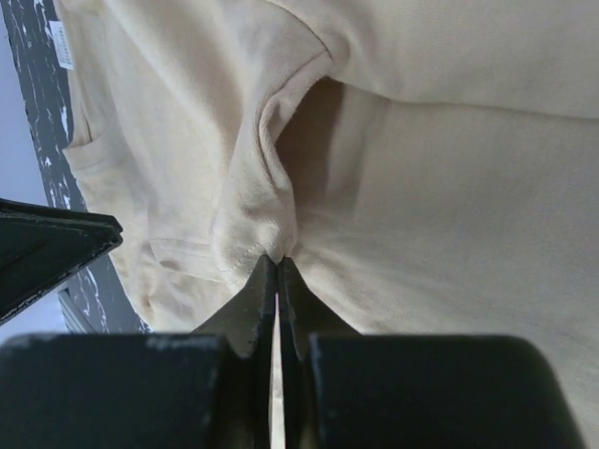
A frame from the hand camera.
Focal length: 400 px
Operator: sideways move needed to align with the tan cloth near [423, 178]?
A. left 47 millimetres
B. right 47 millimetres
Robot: B. right 47 millimetres
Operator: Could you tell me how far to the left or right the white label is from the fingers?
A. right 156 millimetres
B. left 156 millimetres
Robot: B. left 156 millimetres
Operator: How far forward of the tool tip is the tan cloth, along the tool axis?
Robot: 7 millimetres
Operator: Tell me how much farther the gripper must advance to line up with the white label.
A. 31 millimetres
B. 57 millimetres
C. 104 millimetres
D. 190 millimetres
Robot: D. 190 millimetres
